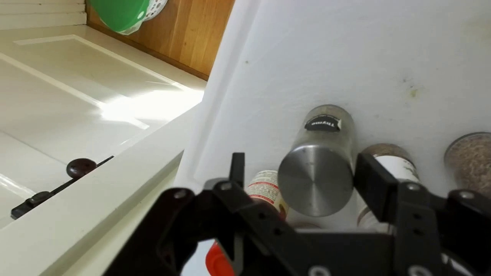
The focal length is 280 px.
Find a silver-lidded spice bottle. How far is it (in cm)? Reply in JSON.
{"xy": [317, 163], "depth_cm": 15.9}
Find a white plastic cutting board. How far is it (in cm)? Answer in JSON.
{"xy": [384, 58], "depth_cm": 21.2}
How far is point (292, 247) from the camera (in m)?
0.078
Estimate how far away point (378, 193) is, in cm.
13.6
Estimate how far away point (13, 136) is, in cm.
70.8
